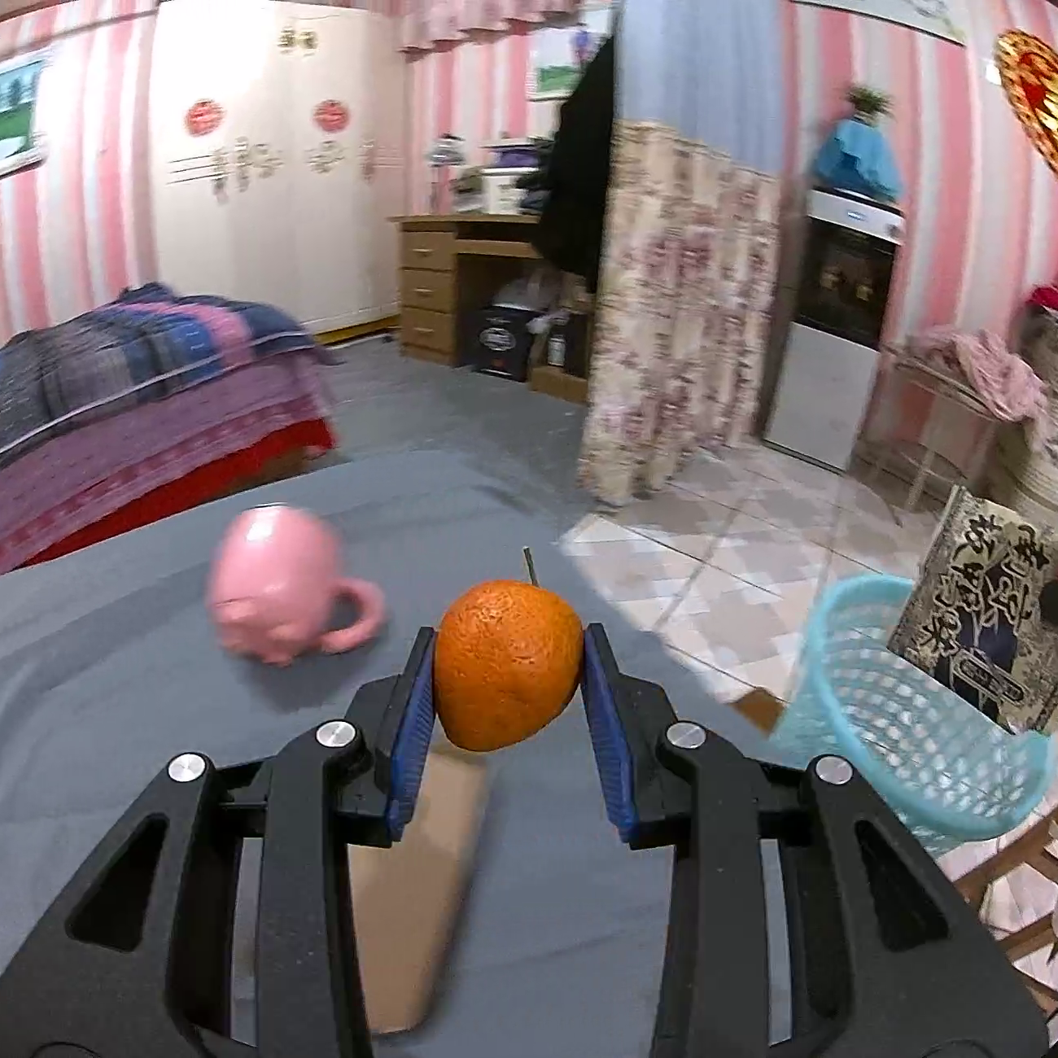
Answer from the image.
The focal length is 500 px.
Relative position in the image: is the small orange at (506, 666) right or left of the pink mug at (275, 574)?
right
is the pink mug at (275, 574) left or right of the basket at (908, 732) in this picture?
left
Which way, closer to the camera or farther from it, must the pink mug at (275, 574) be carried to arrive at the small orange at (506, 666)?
closer
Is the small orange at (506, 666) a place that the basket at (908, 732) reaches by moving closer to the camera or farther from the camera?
closer
